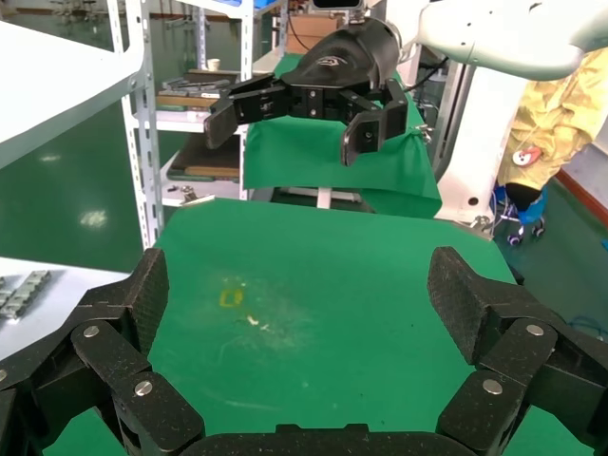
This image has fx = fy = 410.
[request] From this vantage point, how far off is the surface at (544, 236), in feet? Digits only.
[reply] 8.3
[request] Range to the surface at (81, 138), in feet? Digits only.
[reply] 9.6
[request] How far is the surface at (237, 385) from where the picture was taken, in feet? Digits only.
[reply] 1.5
[request] Camera distance of the surface at (270, 231), in feet? Digits only.
[reply] 2.4
[request] Would you say the surface at (520, 178) sits under 8.6 ft away from the camera?
[reply] Yes.
